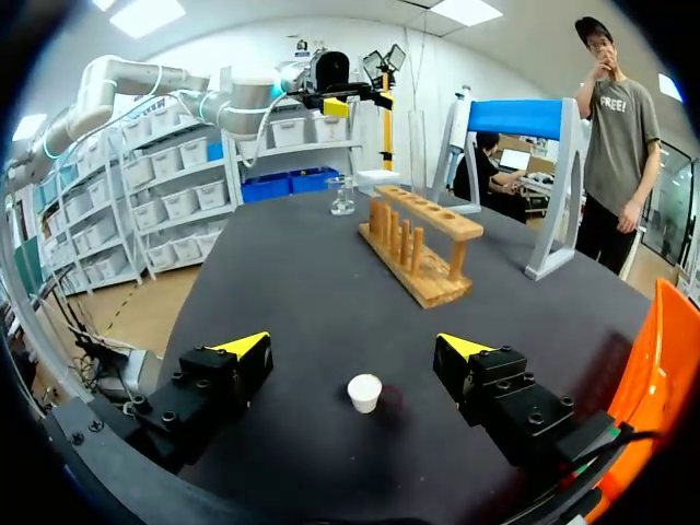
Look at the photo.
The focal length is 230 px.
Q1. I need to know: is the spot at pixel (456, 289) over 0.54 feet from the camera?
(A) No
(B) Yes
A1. B

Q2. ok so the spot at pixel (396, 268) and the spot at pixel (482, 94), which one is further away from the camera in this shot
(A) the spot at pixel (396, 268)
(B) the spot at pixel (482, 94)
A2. B

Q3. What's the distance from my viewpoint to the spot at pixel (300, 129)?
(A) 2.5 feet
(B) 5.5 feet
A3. B

